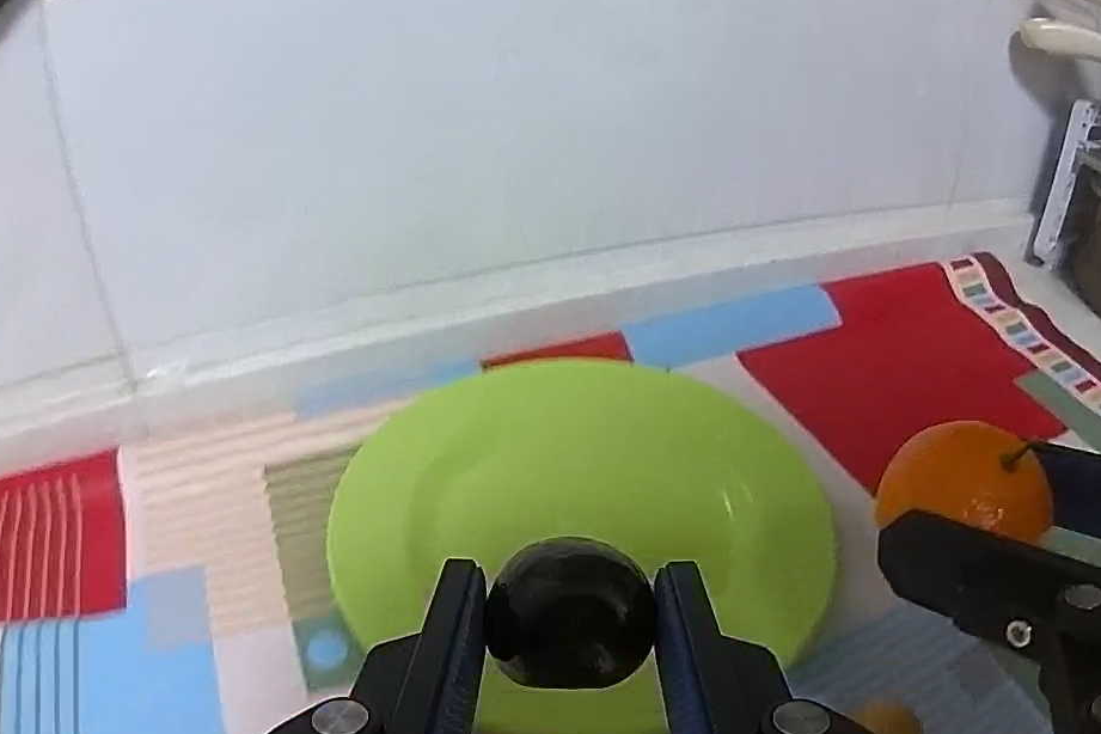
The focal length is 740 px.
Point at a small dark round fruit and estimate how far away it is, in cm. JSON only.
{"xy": [567, 611], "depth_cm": 11.2}
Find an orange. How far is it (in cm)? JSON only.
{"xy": [966, 471], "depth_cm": 12.4}
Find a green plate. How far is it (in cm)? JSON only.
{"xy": [640, 460], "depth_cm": 35.9}
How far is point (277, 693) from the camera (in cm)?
25.5
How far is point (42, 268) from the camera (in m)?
0.287
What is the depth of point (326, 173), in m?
0.329
